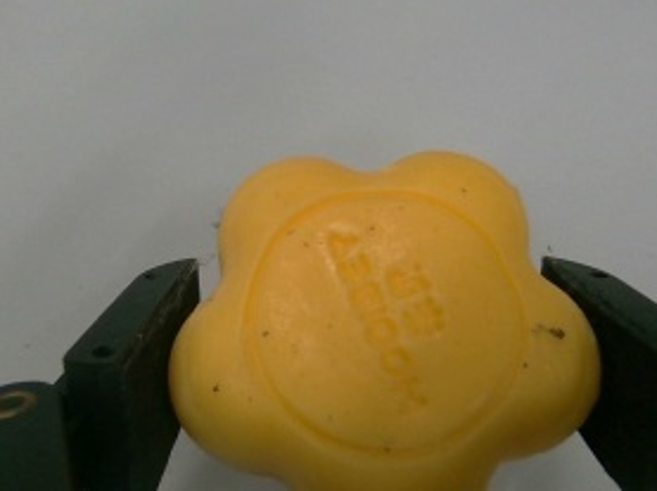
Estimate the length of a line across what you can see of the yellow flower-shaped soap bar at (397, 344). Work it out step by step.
True size: about 5.5 cm
Edge pixels: (224, 217), (539, 449)
Size in the image = sqrt((539 - 224)^2 + (449 - 217)^2) = 391 px
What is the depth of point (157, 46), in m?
0.150
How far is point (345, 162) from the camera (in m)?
0.138
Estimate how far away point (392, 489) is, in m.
0.062
